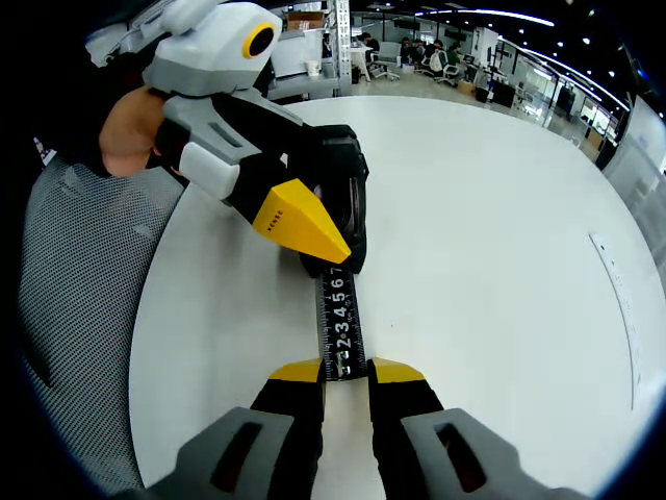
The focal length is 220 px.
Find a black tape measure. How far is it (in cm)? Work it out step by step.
Position in the image: (340, 339)
Opposite edges: (319, 326), (359, 320)
Size in the image = sqrt((359 - 319)^2 + (326 - 320)^2) = 40 px
True size ≈ 2.2 cm
Distance = focal length * true size / size in the image = 220 * 2.2 / 40 = 12.1 cm
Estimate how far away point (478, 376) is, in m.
0.11
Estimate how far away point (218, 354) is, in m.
0.13
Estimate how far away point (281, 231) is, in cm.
10.6
